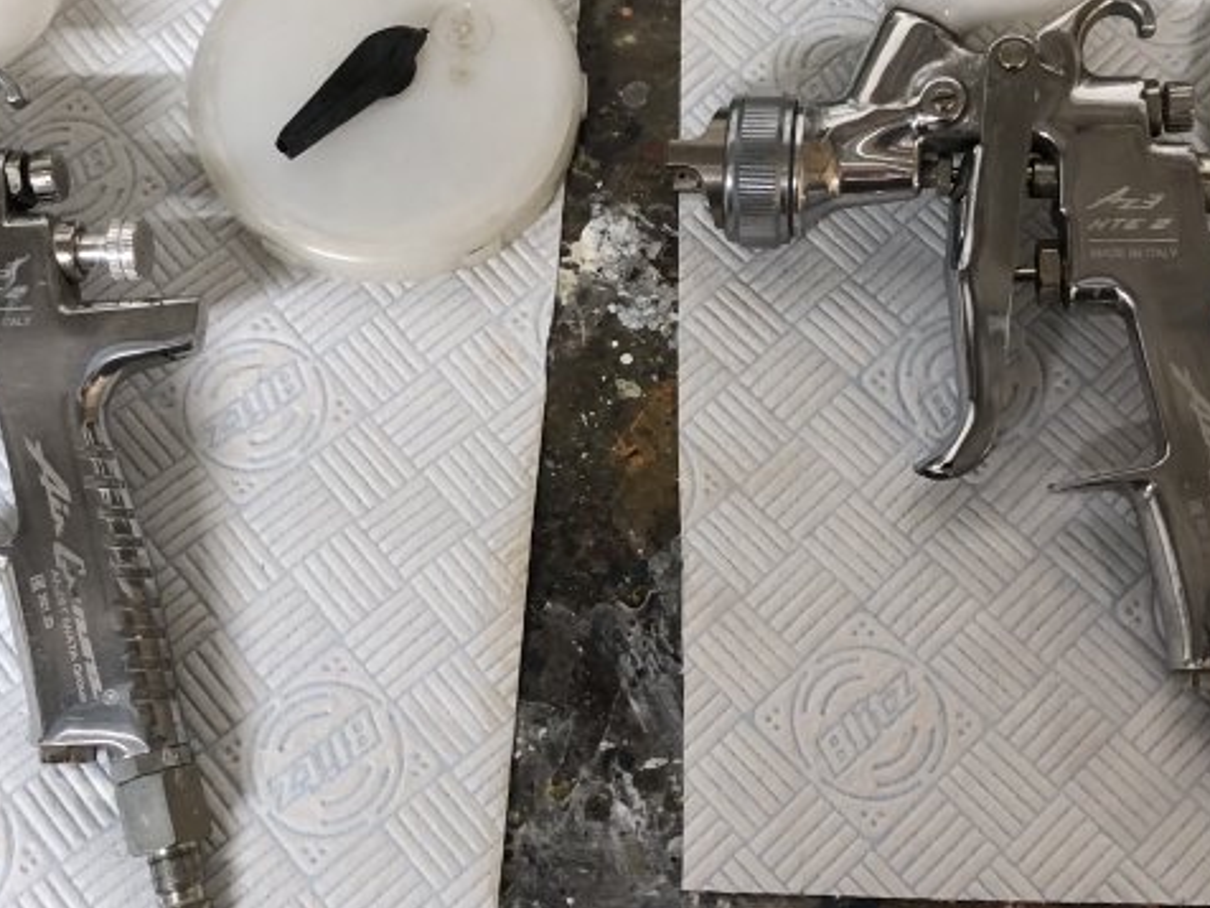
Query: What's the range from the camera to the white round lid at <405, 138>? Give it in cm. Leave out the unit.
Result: 56.7
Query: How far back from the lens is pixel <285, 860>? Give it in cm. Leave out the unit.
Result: 52.5
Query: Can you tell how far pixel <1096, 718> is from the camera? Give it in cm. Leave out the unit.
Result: 53.3
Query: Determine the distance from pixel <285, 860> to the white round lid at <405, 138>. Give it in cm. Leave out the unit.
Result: 18.8
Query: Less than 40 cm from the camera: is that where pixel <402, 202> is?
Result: no
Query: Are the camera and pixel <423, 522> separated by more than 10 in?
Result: yes
